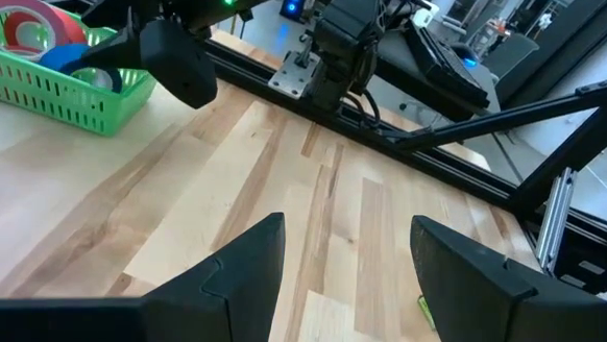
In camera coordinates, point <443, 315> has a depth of 82 millimeters.
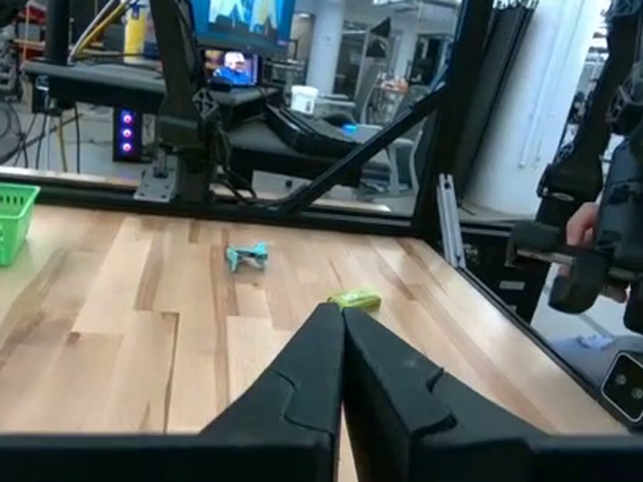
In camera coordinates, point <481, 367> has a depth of 465 millimeters.
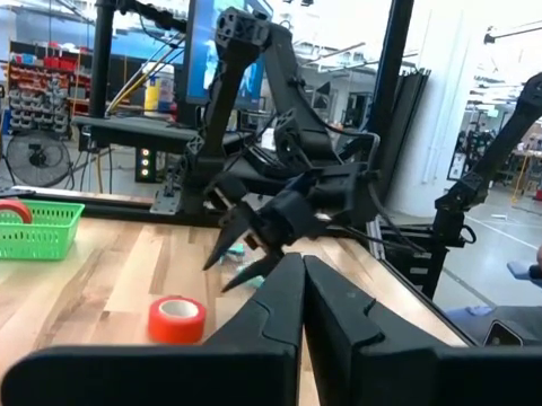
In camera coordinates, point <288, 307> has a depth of 72 millimeters.
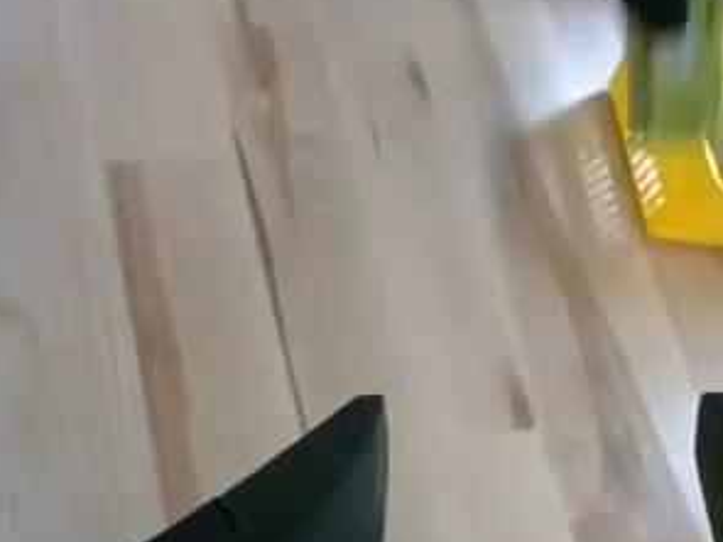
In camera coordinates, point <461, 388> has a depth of 281 millimeters.
